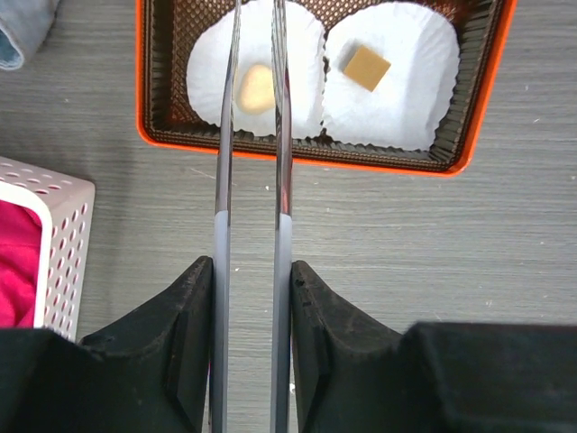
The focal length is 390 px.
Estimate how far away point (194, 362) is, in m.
0.109
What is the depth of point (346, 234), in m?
0.308
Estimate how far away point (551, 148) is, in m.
0.279
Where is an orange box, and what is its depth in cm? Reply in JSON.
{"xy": [172, 20], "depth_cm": 25.2}
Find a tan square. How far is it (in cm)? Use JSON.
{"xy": [366, 68], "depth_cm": 24.8}
